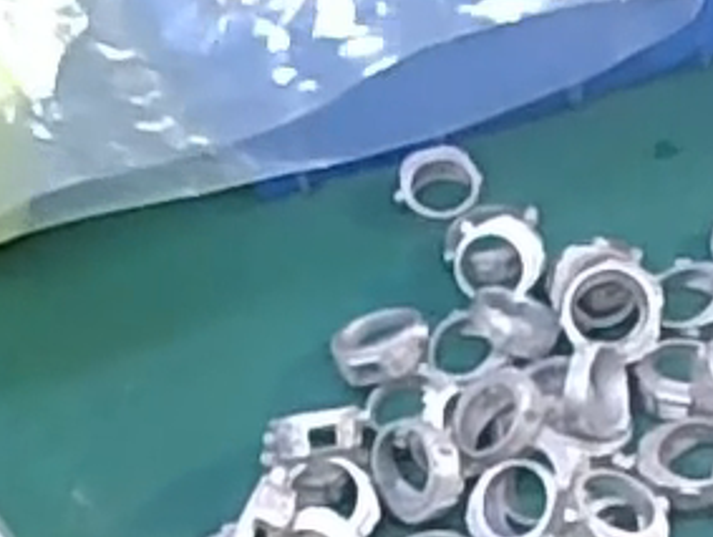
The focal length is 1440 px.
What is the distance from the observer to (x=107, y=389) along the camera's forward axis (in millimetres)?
434

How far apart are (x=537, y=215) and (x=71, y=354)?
0.483ft

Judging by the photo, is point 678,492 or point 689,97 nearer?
point 678,492

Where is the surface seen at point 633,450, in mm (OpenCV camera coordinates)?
(73, 48, 376)

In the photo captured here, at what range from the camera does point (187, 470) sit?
0.415 m

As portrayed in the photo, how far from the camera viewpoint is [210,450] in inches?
16.45

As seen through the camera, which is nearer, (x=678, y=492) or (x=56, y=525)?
(x=678, y=492)

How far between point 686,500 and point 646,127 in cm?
14.7

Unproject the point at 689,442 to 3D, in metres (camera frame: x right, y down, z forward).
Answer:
(0.089, 0.046, 0.379)

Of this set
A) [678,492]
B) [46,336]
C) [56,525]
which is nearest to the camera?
[678,492]

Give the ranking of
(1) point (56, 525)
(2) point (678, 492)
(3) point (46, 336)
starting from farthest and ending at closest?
(3) point (46, 336) > (1) point (56, 525) > (2) point (678, 492)

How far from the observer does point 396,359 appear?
39.8 centimetres

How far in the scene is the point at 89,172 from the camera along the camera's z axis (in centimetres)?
37.9

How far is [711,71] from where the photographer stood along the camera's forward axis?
479 millimetres

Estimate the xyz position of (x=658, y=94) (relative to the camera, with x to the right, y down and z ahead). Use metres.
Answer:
(0.100, -0.058, 0.473)

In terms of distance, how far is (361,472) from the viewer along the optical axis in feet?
1.233

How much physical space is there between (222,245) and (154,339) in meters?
0.037

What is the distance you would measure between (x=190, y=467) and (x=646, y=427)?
0.429ft

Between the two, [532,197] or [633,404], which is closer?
[633,404]

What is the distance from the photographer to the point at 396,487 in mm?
380

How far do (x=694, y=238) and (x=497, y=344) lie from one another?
76 millimetres

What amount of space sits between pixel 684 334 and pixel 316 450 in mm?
110

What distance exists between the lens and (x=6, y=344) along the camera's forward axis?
1.433ft
